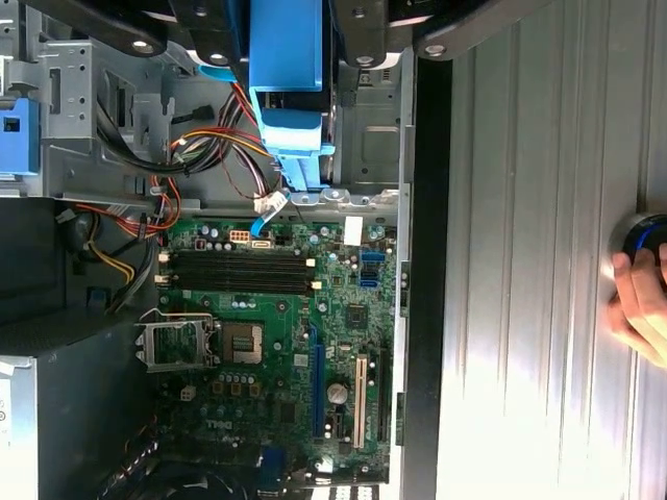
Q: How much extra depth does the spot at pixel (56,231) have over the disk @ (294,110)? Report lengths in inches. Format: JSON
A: {"result_in": 11.2}
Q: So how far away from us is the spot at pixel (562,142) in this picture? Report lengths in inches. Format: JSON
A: {"result_in": 15.1}
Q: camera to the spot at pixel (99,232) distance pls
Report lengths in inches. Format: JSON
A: {"result_in": 16.3}
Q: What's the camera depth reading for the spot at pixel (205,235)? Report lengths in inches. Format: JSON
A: {"result_in": 15.6}
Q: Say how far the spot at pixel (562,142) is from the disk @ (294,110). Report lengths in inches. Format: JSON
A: {"result_in": 13.6}
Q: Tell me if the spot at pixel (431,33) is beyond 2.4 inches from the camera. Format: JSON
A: {"result": true}
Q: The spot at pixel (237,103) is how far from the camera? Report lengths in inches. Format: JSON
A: {"result_in": 13.2}
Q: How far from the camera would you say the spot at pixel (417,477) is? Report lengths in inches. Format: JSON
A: {"result_in": 9.0}
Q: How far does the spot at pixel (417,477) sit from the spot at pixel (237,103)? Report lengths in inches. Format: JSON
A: {"result_in": 11.6}
